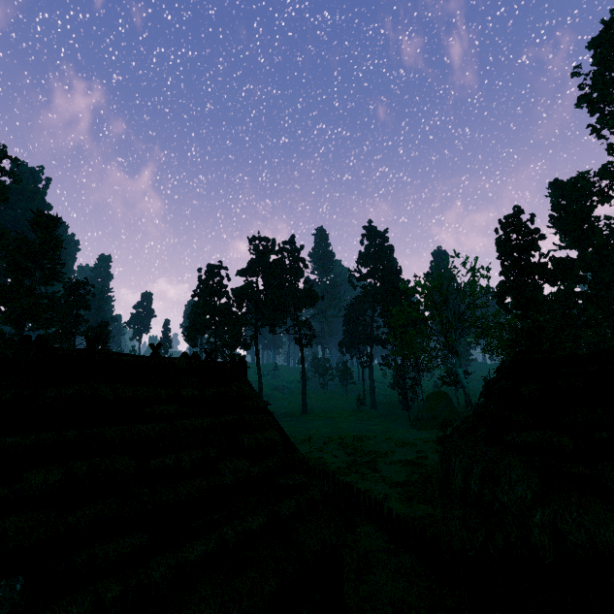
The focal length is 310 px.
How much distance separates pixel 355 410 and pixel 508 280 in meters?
37.5

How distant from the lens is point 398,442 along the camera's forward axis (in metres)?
33.2

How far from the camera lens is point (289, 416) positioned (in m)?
58.6

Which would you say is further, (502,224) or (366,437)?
(502,224)

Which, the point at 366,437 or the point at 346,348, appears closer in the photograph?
the point at 366,437

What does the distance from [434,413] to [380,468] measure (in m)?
23.0

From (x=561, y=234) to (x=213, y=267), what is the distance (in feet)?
225

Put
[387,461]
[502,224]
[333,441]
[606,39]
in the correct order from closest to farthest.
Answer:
[387,461]
[333,441]
[502,224]
[606,39]

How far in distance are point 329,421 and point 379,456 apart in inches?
1098

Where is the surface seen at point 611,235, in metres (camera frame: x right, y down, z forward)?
(45.84, -10.78, 46.72)

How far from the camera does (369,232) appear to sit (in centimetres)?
7174

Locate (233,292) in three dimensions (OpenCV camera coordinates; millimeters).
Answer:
(-13222, -2600, 55796)

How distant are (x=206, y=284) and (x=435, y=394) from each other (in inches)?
1698

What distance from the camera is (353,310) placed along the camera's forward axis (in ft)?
241

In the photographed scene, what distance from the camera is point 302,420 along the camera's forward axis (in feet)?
180

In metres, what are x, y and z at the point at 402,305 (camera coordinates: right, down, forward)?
(20.21, -0.39, 65.89)

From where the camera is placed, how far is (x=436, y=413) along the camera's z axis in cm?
4216

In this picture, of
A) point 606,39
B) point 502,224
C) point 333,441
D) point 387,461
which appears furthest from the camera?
point 606,39

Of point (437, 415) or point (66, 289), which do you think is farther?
point (66, 289)

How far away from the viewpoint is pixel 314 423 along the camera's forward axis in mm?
49119

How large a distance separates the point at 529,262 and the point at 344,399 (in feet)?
167

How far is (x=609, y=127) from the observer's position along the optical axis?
36.8 m

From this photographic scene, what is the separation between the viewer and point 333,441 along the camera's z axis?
34022 millimetres
